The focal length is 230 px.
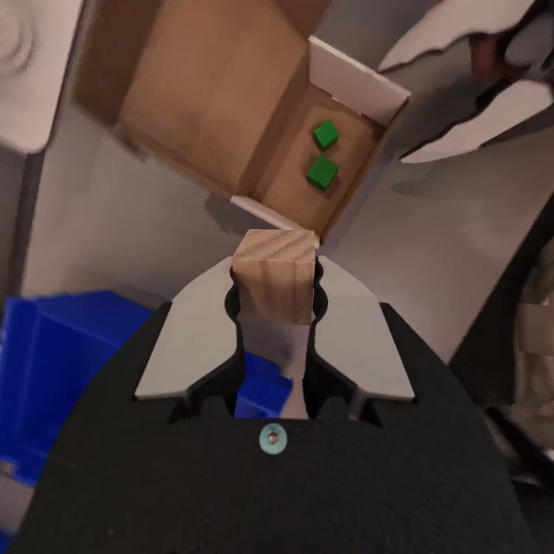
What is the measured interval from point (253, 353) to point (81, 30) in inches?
17.41

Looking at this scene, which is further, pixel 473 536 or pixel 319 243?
pixel 319 243

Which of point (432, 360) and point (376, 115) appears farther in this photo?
point (376, 115)

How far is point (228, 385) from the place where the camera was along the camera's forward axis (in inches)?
2.83

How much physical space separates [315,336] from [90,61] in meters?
0.197

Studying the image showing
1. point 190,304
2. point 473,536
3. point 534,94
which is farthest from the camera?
point 534,94

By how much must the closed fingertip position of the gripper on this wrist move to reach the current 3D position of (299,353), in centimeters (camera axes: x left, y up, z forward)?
(-3.1, -11.3, 16.8)

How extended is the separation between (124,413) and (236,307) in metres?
0.056

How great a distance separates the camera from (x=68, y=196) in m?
0.308

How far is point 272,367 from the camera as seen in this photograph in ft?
0.982

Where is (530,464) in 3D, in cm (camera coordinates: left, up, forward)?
(-43.0, -31.8, 39.4)

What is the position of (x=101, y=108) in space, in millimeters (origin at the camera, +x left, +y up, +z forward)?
(117, 113, 156)

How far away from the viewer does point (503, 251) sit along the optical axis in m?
0.263

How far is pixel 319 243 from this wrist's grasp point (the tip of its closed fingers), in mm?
127

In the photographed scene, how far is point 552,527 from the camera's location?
27.1 cm

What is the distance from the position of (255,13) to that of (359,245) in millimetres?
226

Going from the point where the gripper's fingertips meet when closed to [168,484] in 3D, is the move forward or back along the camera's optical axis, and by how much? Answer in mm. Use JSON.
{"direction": "back", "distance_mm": 100}

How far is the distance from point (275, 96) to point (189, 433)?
10.18 inches

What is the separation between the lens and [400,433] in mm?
53

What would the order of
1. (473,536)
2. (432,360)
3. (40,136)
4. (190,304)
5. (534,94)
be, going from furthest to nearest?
(40,136)
(534,94)
(190,304)
(432,360)
(473,536)

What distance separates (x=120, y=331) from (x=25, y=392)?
0.157 m

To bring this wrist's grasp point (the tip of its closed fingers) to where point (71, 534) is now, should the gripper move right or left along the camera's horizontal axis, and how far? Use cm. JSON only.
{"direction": "left", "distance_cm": 3.2}

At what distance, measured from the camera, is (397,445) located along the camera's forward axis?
0.157ft

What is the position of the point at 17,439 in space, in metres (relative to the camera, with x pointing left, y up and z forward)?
(0.318, -0.199, 0.285)

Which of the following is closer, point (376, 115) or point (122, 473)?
point (122, 473)

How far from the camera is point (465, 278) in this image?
272 mm

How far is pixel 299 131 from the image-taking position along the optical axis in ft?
0.873
